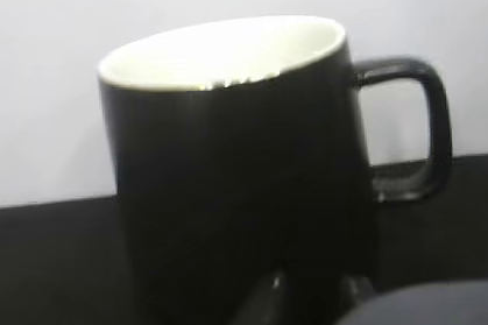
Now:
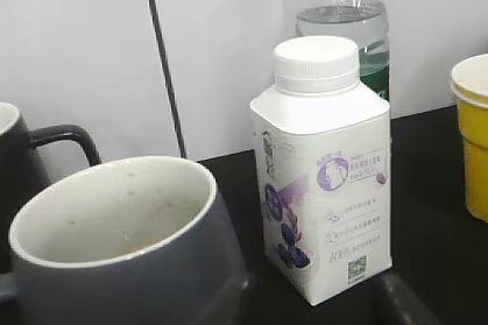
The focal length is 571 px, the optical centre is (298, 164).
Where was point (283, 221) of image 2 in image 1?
out of view
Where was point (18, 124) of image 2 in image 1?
[343, 47]
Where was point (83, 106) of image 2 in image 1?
[389, 51]
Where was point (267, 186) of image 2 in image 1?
out of view
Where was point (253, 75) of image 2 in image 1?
out of view
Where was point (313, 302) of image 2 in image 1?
out of view
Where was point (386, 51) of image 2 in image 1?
out of view
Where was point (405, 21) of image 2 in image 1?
out of view
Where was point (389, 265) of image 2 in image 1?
out of view
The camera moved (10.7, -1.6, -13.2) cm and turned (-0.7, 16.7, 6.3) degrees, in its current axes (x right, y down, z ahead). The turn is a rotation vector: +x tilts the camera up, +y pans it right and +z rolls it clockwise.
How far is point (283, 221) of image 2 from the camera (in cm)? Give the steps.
Match in image 1: out of view, so can't triangulate
Estimated depth ≈ 27.5 cm
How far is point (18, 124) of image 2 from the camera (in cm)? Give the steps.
Match in image 1: (343, 47)
Lens distortion: small
Without the rotation = (343, 47) rotated by (0.7, -16.7, -6.3) degrees = (161, 42)
Parallax in x = 161 - 18 = 143 px
Pixels from centre = 161 - 298 = -137 px
Depth = (focal length · move right - pixels from centre · move ahead) / parallax = (571 · 10.7 - (-137) · (-13.2)) / 143 = (6109.7 - 1808.4) / 143 = 4301.3 / 143 = 30.1 cm
